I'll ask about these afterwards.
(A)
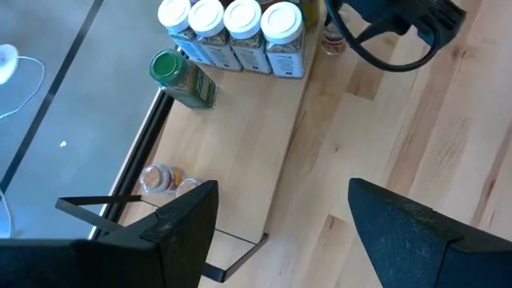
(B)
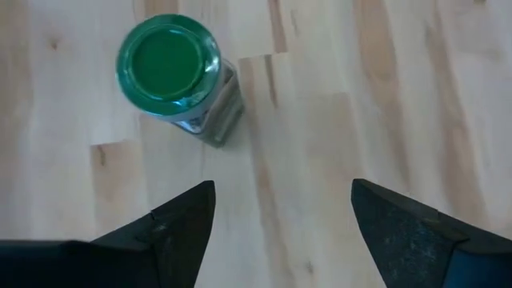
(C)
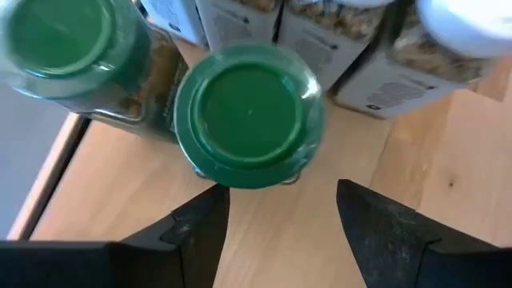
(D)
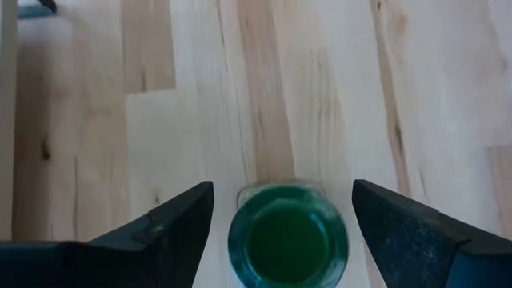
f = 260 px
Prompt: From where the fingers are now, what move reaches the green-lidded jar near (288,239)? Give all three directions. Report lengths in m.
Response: 0.001 m right / 0.007 m down / 0.022 m back

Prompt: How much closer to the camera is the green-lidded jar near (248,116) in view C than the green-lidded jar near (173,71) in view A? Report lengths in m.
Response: 0.220 m

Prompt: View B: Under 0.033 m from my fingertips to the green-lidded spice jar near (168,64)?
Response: no

